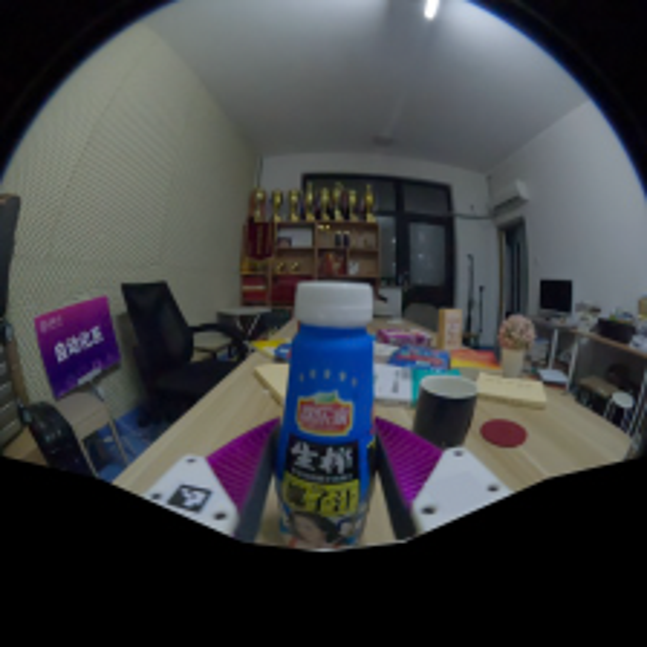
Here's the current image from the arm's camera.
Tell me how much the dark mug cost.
Can't tell from the photo.
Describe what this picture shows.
A gripper is around a blue bottle with a white cap at a cluttered wooden table, in a room with office chairs, shelves and a row of gold trophies.
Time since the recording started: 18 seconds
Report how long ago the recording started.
The recording started 18 seconds ago.
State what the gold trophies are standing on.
The gold trophies are standing on top of a wooden shelf unit.
Please report the distance between the lens and the blue bottle at 330,405. Use mm. Roughly is fine. Just the number.
111
